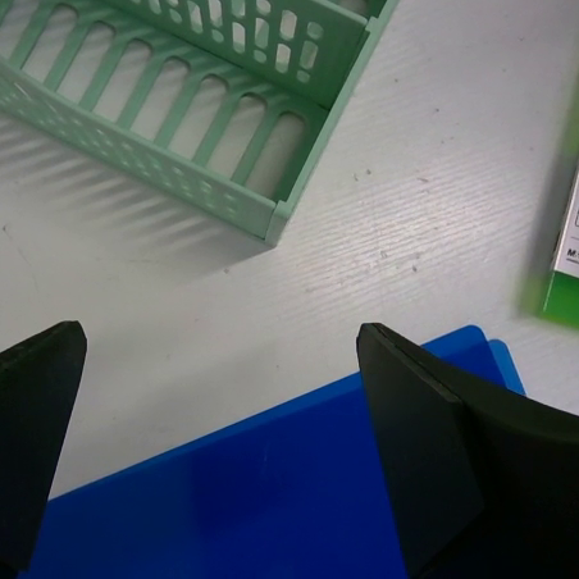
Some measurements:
- For this image, determine the depth of the green rack at (288, 41). Reply in plain English.
- 0.223 metres.
- how far is the hand from the blue folder at the finger tips
Reply in plain English.
- The fingertips are 0.144 metres from the blue folder.
- How far left or right of the fingertips is the green rack at (288, 41)? Reply in plain English.
- Probably 0.028 metres to the right.
